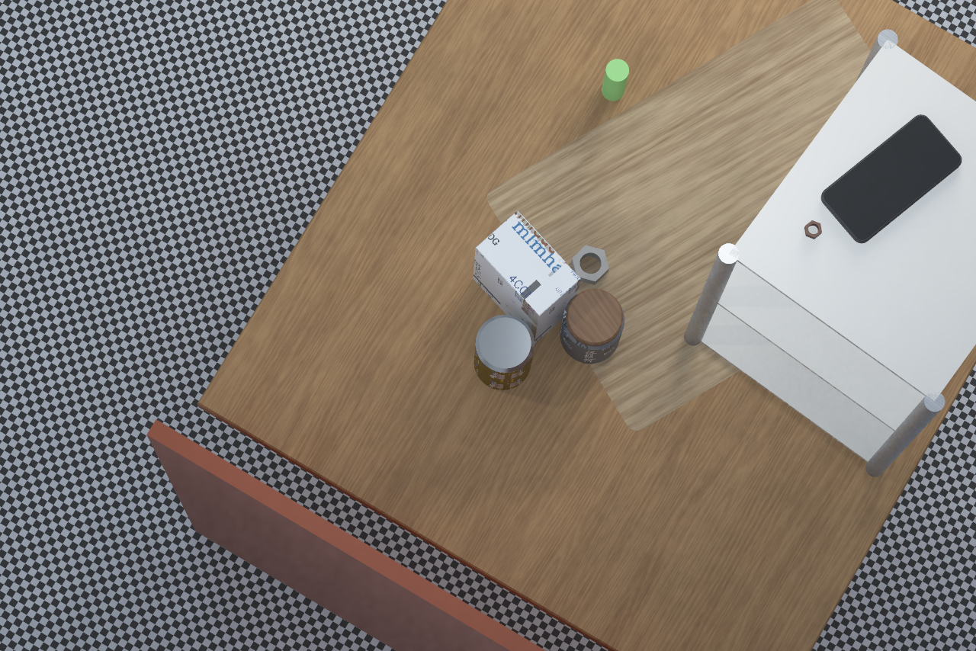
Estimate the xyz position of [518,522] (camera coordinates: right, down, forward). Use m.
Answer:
(0.035, 0.225, 3.806)

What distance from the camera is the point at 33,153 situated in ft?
15.019

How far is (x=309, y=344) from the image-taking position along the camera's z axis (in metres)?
3.840

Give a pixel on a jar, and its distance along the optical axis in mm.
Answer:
(592, 326), 3736 mm

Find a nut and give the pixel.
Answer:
[817, 226]

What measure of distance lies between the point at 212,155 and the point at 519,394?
35.85 inches

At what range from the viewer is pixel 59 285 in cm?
454.3

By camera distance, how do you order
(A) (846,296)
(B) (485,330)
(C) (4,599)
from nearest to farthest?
(A) (846,296) < (B) (485,330) < (C) (4,599)

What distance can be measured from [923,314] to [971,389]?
45.93 inches

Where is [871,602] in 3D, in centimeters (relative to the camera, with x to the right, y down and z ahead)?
(51.5, 37.2, 448.3)

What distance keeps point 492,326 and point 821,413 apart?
405 mm

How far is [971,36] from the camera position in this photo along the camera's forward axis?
463.6 centimetres

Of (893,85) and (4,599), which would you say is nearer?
(893,85)

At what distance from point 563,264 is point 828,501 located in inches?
16.80

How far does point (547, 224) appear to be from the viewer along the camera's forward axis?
3.873 m

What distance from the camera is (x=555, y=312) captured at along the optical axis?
376.0 cm

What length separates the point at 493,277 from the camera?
3735 millimetres

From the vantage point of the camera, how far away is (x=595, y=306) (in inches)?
147.27

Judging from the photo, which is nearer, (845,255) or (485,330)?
(845,255)
